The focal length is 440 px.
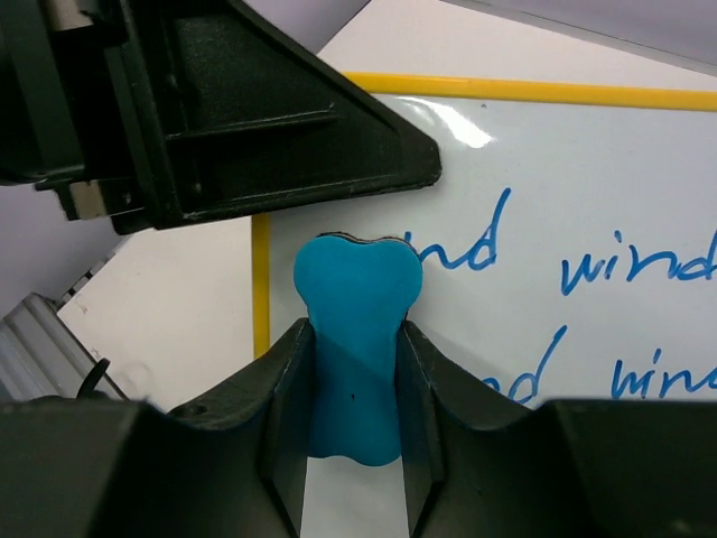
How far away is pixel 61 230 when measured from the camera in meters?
0.56

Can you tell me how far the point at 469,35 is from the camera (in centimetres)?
63.4

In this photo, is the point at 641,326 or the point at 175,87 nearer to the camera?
the point at 175,87

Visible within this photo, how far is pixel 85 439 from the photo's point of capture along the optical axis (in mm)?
33

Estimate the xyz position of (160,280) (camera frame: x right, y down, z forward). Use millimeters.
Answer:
(-241, 16, 541)

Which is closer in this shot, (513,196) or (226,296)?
(513,196)

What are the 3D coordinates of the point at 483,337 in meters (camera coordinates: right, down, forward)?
(0.044, 0.025, 0.154)

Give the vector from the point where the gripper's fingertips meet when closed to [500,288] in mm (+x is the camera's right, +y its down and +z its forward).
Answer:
(52, -11, 2)

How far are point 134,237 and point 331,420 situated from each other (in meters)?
0.54

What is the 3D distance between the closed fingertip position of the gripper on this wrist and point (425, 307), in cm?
2.7

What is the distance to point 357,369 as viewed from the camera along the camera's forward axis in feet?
0.43

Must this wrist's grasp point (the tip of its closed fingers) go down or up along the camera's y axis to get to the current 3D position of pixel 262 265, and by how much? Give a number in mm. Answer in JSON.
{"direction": "up", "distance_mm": 20}

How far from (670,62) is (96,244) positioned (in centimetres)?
79.0

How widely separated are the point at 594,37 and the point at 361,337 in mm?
649

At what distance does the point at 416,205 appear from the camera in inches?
5.70

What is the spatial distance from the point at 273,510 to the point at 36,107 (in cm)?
10.6

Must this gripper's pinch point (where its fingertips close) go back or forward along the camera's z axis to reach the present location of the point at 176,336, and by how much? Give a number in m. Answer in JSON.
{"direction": "forward", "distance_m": 0.351}

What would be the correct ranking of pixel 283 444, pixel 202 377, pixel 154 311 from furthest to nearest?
pixel 154 311
pixel 202 377
pixel 283 444

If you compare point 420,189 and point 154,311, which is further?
point 154,311

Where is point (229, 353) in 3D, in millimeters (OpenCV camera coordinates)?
(-138, 93, 477)

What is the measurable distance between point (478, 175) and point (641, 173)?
0.05 meters

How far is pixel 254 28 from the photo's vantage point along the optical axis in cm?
12.0

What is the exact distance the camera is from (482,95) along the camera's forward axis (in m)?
0.14

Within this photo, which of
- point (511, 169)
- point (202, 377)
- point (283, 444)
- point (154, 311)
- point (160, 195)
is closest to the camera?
point (283, 444)

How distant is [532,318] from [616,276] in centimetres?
3.3

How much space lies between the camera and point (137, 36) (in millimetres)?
110

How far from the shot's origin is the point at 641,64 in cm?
54.4
